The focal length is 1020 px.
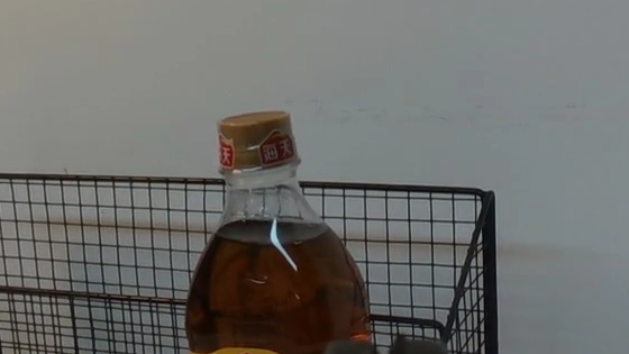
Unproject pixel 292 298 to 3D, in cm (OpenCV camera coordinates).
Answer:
(-0.9, 5.2, 43.9)

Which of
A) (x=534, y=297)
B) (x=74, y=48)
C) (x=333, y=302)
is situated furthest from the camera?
(x=74, y=48)

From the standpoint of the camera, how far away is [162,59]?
2.220 ft

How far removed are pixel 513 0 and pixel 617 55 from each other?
67 millimetres

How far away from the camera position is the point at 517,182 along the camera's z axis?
0.607 m

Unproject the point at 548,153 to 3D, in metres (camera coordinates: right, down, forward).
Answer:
(0.138, -0.014, 0.596)

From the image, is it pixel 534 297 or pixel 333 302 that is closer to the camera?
pixel 333 302

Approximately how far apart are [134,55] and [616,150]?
31.9cm

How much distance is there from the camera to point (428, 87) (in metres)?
0.613

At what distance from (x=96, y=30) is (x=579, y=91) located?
32.3 centimetres

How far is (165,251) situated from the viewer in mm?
711

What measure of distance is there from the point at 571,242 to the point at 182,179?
25.5 cm

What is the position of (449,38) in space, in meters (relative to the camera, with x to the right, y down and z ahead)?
(0.081, -0.082, 0.602)

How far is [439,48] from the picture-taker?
60.5cm

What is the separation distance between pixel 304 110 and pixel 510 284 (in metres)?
0.169

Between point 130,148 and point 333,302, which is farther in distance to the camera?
point 130,148

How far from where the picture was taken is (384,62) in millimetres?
620

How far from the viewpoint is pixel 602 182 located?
58.9 centimetres

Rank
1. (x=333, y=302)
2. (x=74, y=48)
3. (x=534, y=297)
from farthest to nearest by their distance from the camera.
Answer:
1. (x=74, y=48)
2. (x=534, y=297)
3. (x=333, y=302)

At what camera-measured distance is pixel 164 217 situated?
2.311 ft

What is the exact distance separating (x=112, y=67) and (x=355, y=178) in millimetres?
185

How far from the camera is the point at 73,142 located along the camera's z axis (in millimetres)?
718
